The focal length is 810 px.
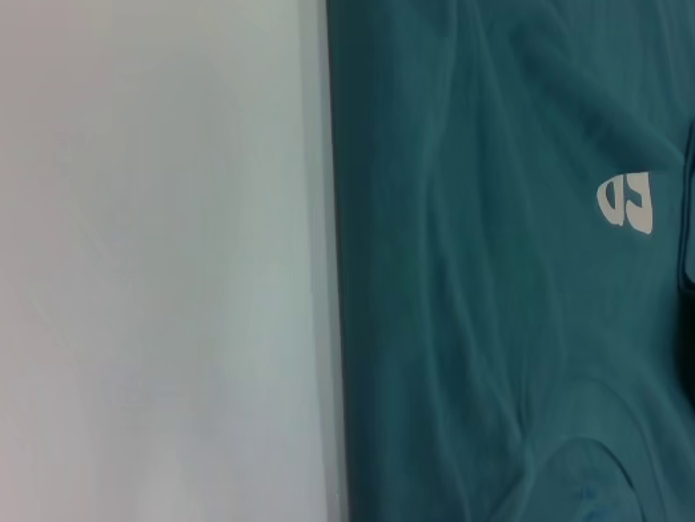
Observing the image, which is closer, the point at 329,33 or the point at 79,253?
the point at 79,253

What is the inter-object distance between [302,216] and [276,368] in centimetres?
4.1

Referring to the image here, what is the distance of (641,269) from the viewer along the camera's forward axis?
1.289 ft

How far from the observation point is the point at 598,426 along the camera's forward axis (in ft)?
1.082

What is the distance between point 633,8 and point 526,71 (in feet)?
0.485

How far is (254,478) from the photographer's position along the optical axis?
186 millimetres

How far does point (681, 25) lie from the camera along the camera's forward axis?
48.9 centimetres

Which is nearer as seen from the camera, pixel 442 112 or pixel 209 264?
pixel 209 264

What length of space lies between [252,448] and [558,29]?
238 mm

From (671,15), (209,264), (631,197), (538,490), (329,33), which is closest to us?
(209,264)

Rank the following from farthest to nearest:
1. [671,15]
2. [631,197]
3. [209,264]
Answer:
[671,15], [631,197], [209,264]

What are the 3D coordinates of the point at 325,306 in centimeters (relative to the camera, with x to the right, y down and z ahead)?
(-0.6, 1.2, 21.3)

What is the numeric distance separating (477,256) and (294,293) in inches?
3.26

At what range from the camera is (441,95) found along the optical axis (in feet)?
0.828

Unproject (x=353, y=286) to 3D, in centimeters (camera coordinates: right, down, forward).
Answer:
(0.2, 0.7, 22.0)

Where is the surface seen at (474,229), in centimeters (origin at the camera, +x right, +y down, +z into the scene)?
(4.2, -1.0, 26.7)

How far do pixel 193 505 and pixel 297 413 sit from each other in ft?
0.122

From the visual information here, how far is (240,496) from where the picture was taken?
0.182 metres

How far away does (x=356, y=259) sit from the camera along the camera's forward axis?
0.729ft

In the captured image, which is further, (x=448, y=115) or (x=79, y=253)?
(x=448, y=115)

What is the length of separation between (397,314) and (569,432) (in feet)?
0.386

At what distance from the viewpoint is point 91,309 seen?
0.159 metres

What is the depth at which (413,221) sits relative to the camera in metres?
0.238
